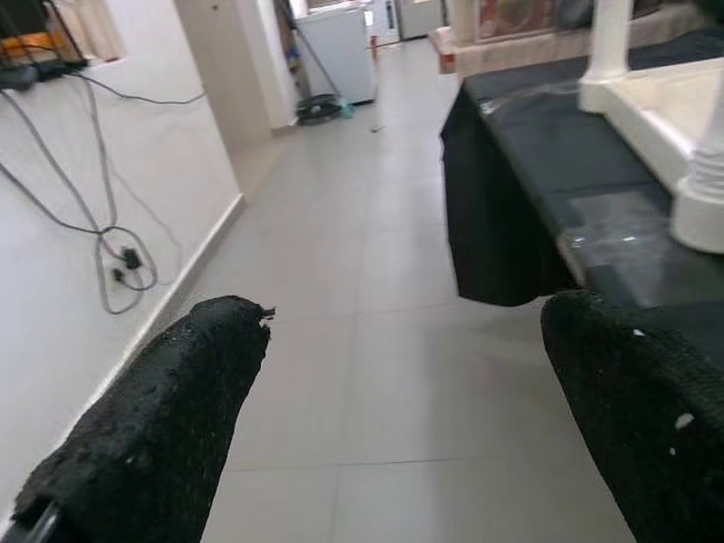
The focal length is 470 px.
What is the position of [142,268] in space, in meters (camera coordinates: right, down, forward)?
(-0.762, -0.010, 1.635)

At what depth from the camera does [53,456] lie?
0.184 ft

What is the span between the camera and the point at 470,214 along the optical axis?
1.014 meters

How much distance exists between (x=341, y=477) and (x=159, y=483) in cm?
108.9

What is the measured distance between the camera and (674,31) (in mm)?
1083

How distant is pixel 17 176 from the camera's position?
1.190 metres

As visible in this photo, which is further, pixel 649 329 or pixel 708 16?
pixel 708 16

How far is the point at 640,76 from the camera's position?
21.97 inches

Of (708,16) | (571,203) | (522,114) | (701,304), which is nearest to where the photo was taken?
(701,304)

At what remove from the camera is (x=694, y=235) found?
0.304m

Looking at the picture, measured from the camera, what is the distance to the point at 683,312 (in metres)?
0.262

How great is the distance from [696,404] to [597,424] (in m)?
0.023

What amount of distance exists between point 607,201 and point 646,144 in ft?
0.331

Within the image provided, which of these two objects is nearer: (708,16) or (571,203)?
(571,203)

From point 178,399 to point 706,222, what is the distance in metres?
0.336

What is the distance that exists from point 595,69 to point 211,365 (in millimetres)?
629

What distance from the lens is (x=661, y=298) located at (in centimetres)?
27.5

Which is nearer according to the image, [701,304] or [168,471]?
[168,471]

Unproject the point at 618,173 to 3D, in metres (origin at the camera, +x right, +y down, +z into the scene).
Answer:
(0.236, -0.090, 0.427)

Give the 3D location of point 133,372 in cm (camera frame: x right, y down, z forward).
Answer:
(-3.4, 1.5, 6.9)

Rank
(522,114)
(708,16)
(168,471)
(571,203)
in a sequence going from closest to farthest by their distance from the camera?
(168,471)
(571,203)
(522,114)
(708,16)

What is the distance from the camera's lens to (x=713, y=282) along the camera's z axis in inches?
11.02

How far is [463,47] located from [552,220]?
100.8 centimetres
